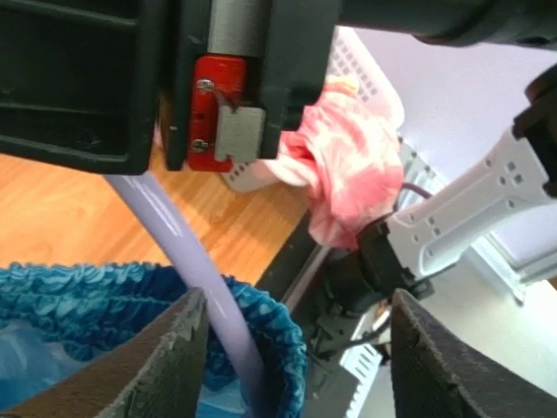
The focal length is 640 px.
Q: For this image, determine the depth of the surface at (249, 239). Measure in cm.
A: 68.2 cm.
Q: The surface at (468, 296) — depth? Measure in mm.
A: I'd estimate 852 mm.
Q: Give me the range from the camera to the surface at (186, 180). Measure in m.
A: Somewhere near 0.667 m.
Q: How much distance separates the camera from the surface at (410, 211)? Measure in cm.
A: Estimated at 58.3 cm.
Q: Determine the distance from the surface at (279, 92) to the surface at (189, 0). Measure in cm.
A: Around 1.8 cm, point to point.
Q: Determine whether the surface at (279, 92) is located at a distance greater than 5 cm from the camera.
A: yes
